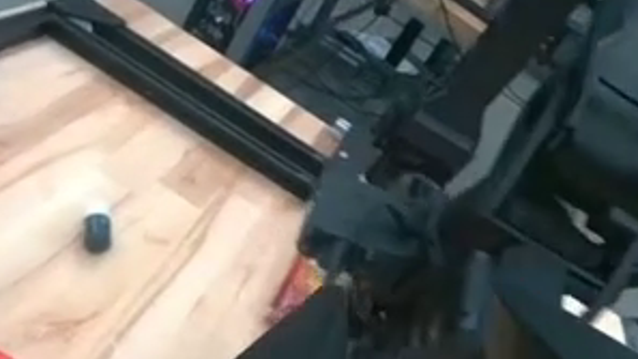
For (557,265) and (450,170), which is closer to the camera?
(557,265)

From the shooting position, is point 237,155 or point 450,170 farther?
point 237,155

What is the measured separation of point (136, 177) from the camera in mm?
599

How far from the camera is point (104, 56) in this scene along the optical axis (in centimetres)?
70.5

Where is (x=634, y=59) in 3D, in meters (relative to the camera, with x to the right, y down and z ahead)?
(0.150, -0.057, 0.322)

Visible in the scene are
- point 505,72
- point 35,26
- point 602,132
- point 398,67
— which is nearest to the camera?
point 602,132

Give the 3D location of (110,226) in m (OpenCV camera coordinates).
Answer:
(-0.150, 0.034, 0.513)

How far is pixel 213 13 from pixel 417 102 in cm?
212.7

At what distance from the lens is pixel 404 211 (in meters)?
0.419

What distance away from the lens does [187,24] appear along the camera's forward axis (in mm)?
2729

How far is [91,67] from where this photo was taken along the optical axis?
0.698 metres

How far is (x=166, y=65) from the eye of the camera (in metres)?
0.749

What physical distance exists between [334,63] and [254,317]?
2.636 metres

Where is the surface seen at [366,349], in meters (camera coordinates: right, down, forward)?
(0.027, 0.095, 0.389)

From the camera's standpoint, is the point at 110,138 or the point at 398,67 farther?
the point at 398,67

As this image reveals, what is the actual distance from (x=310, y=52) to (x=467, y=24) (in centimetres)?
129.0

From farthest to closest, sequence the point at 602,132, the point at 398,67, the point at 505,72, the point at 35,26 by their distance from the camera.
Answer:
the point at 398,67 > the point at 35,26 > the point at 505,72 > the point at 602,132

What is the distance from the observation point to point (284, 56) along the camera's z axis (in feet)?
9.371

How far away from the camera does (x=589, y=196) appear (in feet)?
1.030

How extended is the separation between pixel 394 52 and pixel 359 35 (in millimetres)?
174

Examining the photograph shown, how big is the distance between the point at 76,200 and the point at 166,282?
0.095 meters

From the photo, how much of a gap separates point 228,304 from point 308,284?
0.074 meters

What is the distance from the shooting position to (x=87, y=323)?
0.452 m
